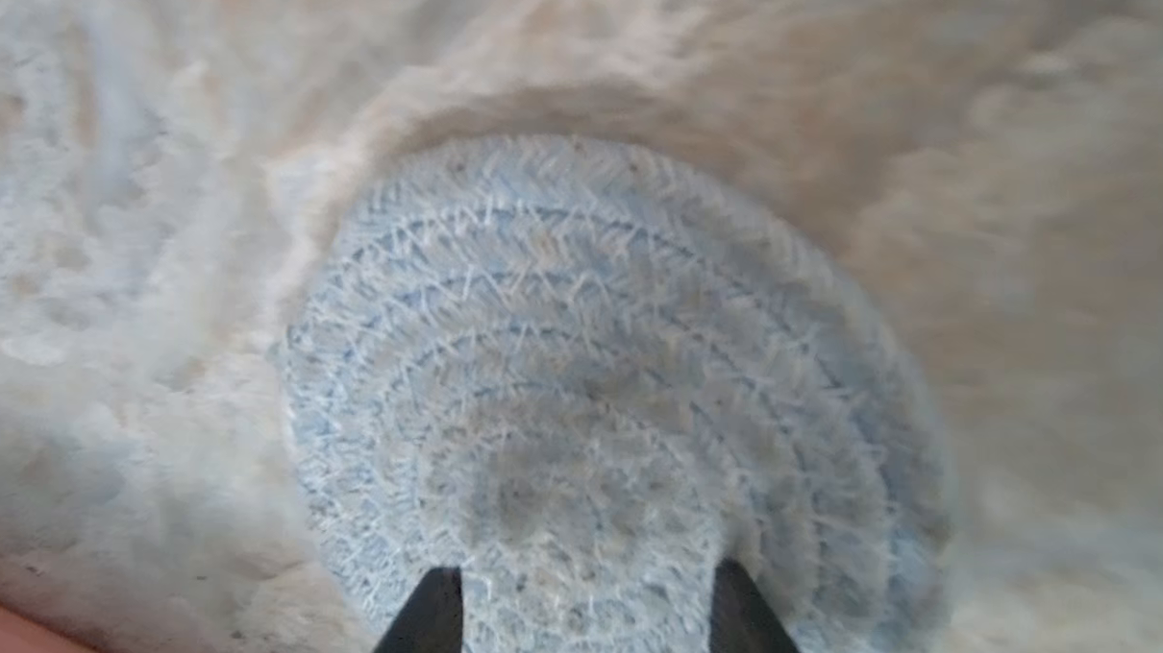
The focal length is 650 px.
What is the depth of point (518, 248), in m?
0.087
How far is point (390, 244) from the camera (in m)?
0.094
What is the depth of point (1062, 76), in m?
0.064
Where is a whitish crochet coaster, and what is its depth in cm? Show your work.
Position in the image: (601, 390)
Edges: (307, 303), (940, 622)
Size in the image = √((940 − 307)² + (622 − 303)²) = 709 px
True size ≈ 10.3 cm
Depth = focal length × true size / size in the image = 650 × 10.3 / 709 = 9.4 cm
